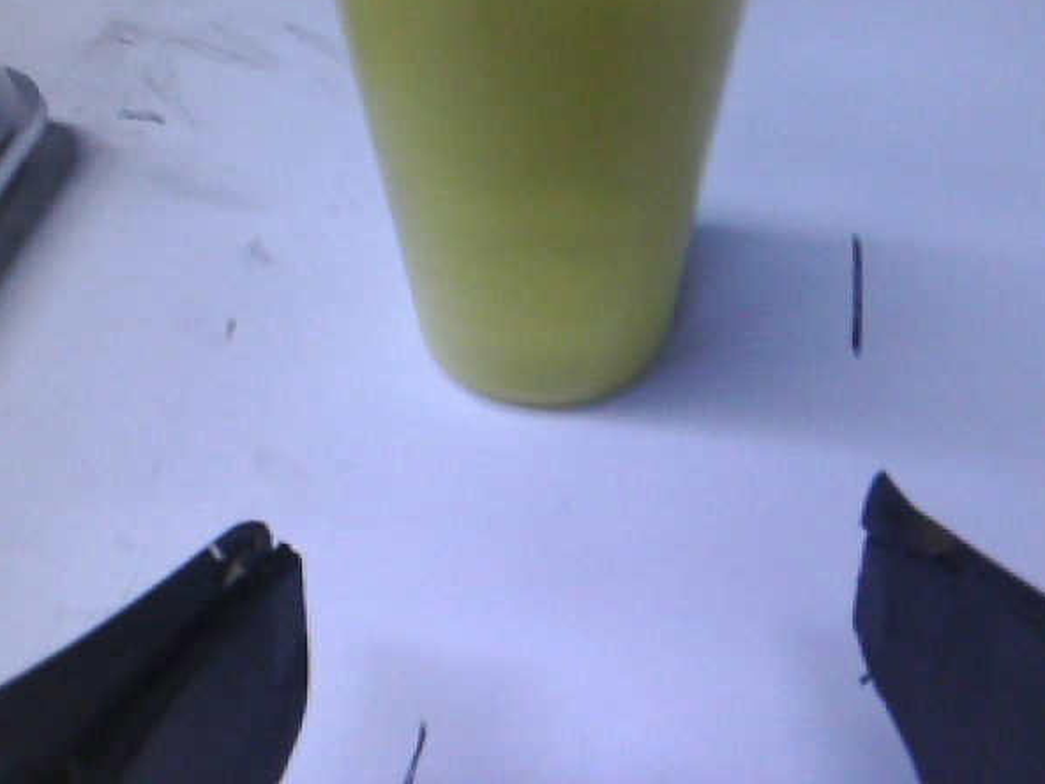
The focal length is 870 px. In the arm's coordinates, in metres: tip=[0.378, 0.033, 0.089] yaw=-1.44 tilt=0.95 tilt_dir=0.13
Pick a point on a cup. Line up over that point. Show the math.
Cup: at (544, 73)
Where the gripper would land: (582, 698)
Gap right in the image: about -0.002 m
Gap up in the image: about 0.058 m
Image right, in the arm's axes = (cos(yaw), sin(yaw)) = (cos(-1.44), sin(-1.44)) = (0.130, -0.991)
Image up, in the arm's axes = (-sin(yaw), cos(yaw)) = (0.991, 0.130)
Move = gap right * image right + gap up * image up = -0.002 * (0.130, -0.991) + 0.058 * (0.991, 0.130) = (0.057, 0.010) m
Goal = tip + move = (0.378, 0.033) + (0.057, 0.010) = (0.435, 0.043) m
Length of the move = sqrt(0.057^2 + 0.010^2) = 0.058 m
Lined up before the move (within 0.02 m)? 0.058 >= 0.02, so no
